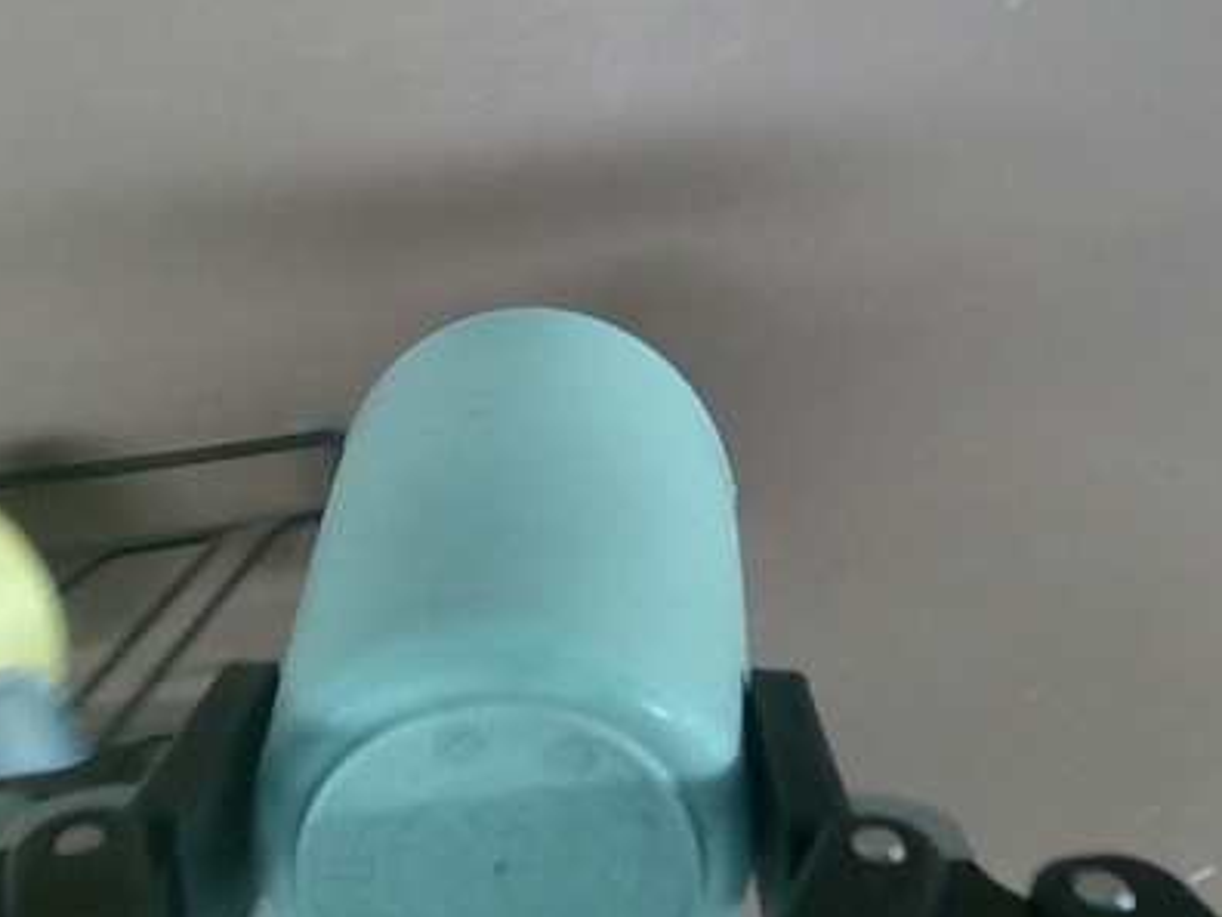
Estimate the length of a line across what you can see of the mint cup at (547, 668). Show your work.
Actual size ≈ 5.5 cm
Edges: (285, 668), (745, 668)
Apparent size = 745 − 285 = 460 px
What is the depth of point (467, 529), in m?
0.147
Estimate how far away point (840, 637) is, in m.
0.414
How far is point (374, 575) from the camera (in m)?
0.144
